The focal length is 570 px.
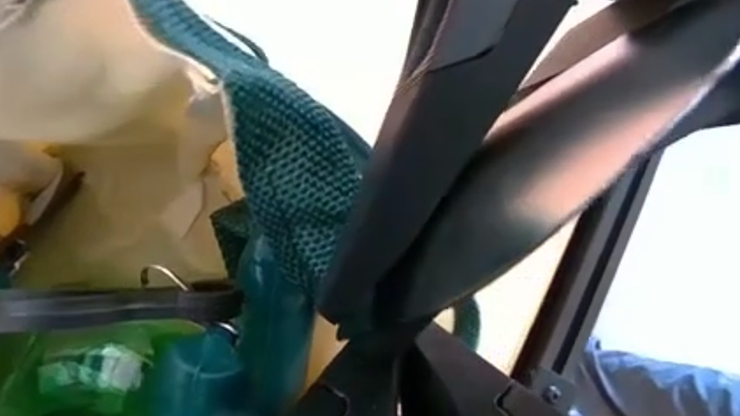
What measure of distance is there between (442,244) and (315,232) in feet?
0.107

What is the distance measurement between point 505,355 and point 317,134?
18.9 cm

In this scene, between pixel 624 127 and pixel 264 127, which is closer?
pixel 624 127

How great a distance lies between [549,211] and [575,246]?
212 millimetres

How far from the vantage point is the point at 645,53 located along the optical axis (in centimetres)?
8.4

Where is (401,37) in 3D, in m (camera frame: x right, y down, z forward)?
(0.014, -0.076, 0.260)

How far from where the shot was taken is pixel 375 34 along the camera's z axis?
0.840 feet

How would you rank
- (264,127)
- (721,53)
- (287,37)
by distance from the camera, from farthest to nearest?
(287,37) > (264,127) > (721,53)

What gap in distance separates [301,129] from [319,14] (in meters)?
0.151

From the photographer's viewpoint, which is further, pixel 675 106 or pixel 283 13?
pixel 283 13

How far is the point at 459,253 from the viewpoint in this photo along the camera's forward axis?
0.089 m

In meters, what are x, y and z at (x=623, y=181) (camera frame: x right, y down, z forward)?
(0.127, -0.013, 0.293)

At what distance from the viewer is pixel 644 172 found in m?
0.300

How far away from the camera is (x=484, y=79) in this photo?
0.274 feet

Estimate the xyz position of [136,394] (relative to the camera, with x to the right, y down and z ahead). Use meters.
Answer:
(-0.052, 0.042, 0.122)

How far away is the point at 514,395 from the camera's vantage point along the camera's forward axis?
0.071m

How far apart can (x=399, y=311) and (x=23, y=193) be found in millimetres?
168

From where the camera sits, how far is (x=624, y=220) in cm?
29.2

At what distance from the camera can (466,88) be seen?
83mm

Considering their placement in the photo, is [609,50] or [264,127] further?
[264,127]

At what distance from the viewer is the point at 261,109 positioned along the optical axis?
0.110 meters

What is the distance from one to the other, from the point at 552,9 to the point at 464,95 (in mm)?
17

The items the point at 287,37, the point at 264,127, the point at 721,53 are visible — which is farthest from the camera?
the point at 287,37
